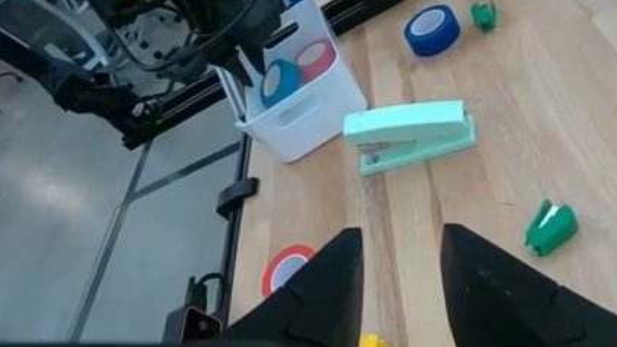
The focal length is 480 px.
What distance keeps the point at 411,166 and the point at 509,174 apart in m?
0.10

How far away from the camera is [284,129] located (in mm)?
525

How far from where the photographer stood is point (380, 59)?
0.59 metres

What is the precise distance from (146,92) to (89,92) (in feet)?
0.38

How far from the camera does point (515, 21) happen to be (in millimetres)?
492

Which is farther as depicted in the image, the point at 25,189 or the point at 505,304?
the point at 25,189

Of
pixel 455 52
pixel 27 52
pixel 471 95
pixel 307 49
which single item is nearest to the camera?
pixel 471 95

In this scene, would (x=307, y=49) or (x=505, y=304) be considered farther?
(x=307, y=49)

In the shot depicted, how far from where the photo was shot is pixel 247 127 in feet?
1.71

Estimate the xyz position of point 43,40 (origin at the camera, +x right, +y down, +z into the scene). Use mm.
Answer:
(-1737, -881, 3292)

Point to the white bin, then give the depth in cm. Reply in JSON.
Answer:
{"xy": [300, 115], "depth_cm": 51.6}

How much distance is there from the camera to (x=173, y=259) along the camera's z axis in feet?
7.07

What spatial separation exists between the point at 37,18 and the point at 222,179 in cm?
190.2

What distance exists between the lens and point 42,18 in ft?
10.55

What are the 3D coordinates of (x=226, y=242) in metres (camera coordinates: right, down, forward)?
(-0.091, 0.078, 0.554)

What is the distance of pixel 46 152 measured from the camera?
4.05 m

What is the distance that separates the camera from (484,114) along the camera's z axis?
1.442 feet

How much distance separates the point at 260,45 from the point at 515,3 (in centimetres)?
28.7
